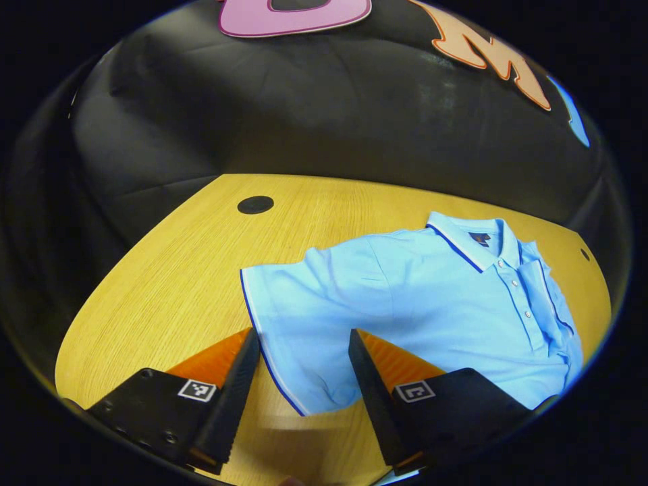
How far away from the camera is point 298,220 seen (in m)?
0.26

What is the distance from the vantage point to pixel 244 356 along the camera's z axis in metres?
0.10

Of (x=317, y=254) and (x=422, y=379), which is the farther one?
(x=317, y=254)

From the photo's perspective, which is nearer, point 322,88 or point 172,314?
point 172,314

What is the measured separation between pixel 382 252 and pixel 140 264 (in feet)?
0.87

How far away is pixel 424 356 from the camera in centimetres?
12.6

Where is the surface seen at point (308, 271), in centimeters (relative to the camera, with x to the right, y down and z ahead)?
(-1.4, 2.8, 19.0)

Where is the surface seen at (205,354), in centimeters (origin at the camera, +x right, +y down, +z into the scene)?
(-6.6, 7.2, 9.4)

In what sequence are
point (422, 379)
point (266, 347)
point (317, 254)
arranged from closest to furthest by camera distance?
1. point (422, 379)
2. point (266, 347)
3. point (317, 254)

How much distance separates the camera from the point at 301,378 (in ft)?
0.37

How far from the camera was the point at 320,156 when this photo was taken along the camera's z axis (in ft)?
1.13

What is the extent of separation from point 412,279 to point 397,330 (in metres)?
0.07

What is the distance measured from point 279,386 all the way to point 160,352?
9.3 cm

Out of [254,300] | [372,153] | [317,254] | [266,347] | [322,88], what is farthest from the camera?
[372,153]

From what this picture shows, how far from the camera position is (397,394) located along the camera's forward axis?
0.06 metres

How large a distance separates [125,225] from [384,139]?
642 millimetres

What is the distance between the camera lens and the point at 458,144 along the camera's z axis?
0.939ft

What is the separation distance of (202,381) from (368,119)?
0.39 metres

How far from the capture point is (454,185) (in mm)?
350

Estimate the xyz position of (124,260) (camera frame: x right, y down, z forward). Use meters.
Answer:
(-0.233, 0.021, 0.172)

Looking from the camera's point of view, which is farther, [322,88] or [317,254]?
[322,88]

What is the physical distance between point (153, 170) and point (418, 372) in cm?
53.3

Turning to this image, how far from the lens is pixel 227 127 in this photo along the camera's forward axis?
300mm
